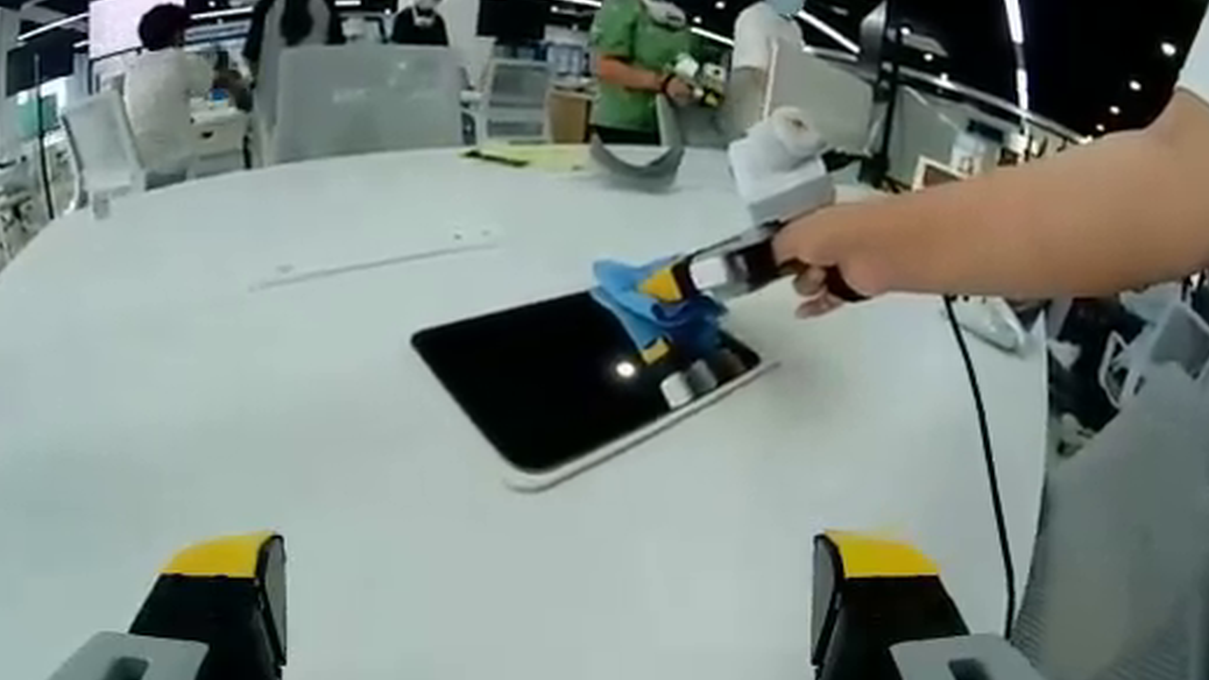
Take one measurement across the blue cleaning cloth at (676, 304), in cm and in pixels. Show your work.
Actual span ≈ 10.6 cm
Edges: (597, 300), (722, 307)
Span in pixels = sqrt((722 - 597)^2 + (307 - 300)^2) = 125 px
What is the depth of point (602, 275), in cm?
42.9
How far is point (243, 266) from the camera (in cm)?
44.7
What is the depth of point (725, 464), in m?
0.266
